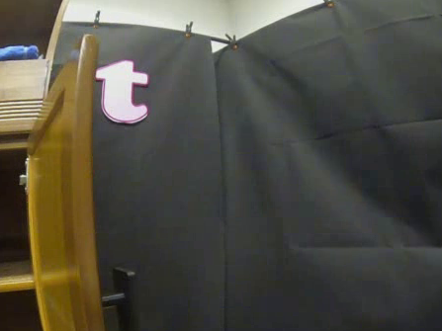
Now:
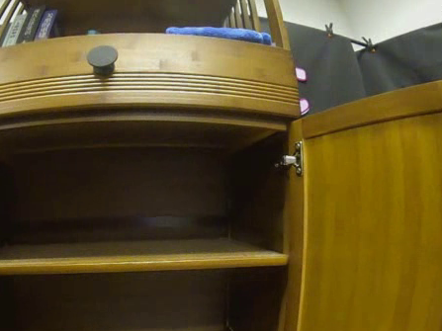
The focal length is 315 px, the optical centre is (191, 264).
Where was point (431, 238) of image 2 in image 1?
[63, 260]
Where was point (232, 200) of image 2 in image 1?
hidden
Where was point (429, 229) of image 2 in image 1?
[61, 249]
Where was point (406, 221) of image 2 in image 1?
[55, 240]
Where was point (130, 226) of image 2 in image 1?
out of view
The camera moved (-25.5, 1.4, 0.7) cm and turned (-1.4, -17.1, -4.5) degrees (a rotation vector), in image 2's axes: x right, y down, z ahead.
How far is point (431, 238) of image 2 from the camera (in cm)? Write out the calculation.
Same point in image 1: (63, 260)
Lens distortion: too large to triangulate
Depth by eye ≈ 23.7 cm
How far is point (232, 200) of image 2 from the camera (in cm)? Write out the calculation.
Same point in image 1: hidden, so can't triangulate
Depth by eye ≈ 78.9 cm
